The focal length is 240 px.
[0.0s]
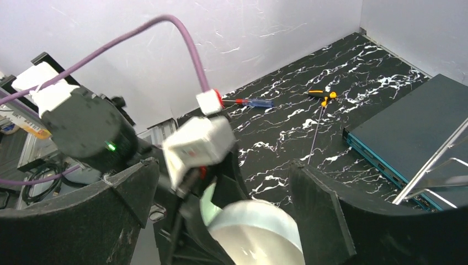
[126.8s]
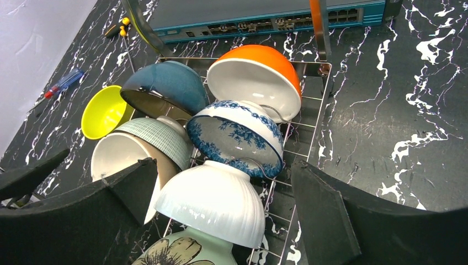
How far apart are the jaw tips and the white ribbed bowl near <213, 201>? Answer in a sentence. The Euclidean distance from the gripper fingertips to the white ribbed bowl near <213, 201> is 7.6 centimetres.
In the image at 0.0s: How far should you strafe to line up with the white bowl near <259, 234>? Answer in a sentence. Seen from the wrist camera, the white bowl near <259, 234> is offset from the fingertips by 3.2 centimetres to the right.
